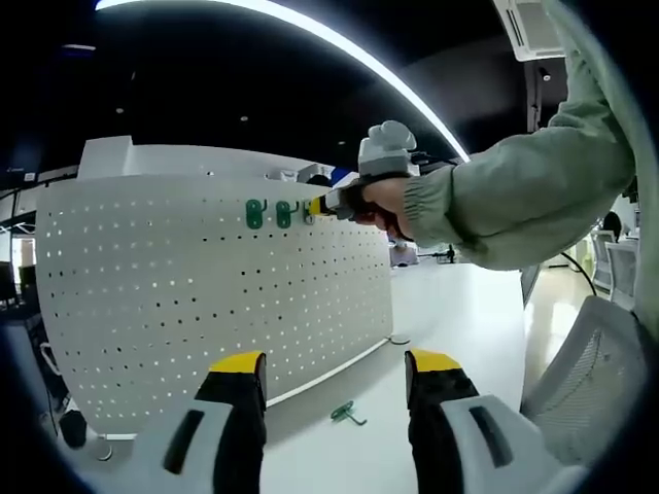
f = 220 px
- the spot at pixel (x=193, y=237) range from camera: 24 cm
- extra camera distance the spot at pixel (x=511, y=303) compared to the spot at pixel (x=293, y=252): 23 cm
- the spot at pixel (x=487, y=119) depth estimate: 259 cm
